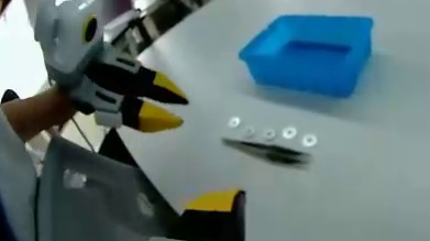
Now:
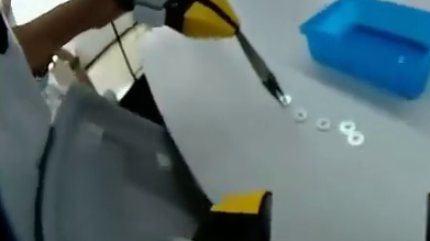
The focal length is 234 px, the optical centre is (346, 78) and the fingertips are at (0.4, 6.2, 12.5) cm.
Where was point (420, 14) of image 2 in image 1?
[344, 20]
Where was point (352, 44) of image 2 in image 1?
[288, 60]
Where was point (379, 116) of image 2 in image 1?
[320, 118]
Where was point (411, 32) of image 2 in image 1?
[337, 38]
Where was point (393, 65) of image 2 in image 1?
[325, 71]
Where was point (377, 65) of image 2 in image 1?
[311, 74]
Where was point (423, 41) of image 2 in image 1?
[348, 44]
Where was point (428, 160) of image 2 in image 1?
[371, 147]
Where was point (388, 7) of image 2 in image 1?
[316, 20]
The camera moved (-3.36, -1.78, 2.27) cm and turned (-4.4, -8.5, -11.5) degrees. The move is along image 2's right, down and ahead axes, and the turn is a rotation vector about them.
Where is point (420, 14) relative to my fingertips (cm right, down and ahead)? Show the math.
Match in image 1: (344, 20)
Lens distortion: too large to triangulate
Depth ≈ 30.5 cm
Right of the camera ≈ 10.3 cm
Down from the camera ≈ -8.9 cm
Offset = (right, down, depth) - fingertips = (10.3, -8.9, 30.5) - (0.4, 6.2, 12.5) = (9.9, -15.1, 18.0) cm
Between the fingers? no
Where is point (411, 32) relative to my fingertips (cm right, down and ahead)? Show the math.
Match in image 1: (337, 38)
Lens distortion: too large to triangulate
Depth ≈ 32.8 cm
Right of the camera ≈ 9.5 cm
Down from the camera ≈ -6.8 cm
Offset = (right, down, depth) - fingertips = (9.5, -6.8, 32.8) - (0.4, 6.2, 12.5) = (9.1, -13.0, 20.3) cm
Between the fingers? no
